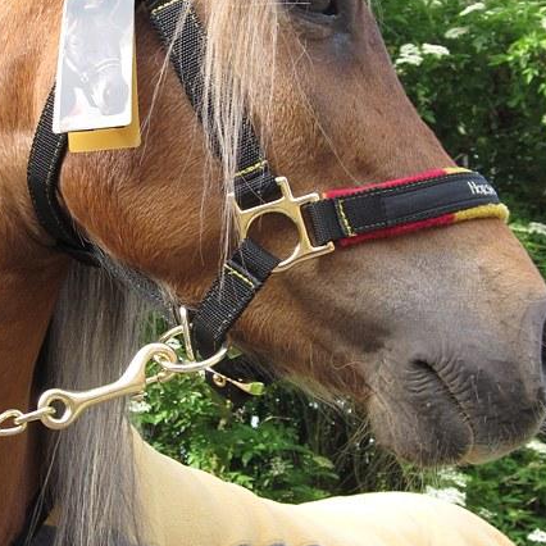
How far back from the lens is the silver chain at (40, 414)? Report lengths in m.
Maybe 1.05 m.
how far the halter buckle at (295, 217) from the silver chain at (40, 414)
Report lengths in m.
Just about 0.23 m.
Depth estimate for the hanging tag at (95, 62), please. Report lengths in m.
It's roughly 1.07 m from the lens.
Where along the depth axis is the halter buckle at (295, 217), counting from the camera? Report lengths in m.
Roughly 1.05 m.
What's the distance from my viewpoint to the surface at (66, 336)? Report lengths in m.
1.20 m or so.
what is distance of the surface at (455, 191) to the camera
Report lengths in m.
The camera is 1.07 m from the surface at (455, 191).
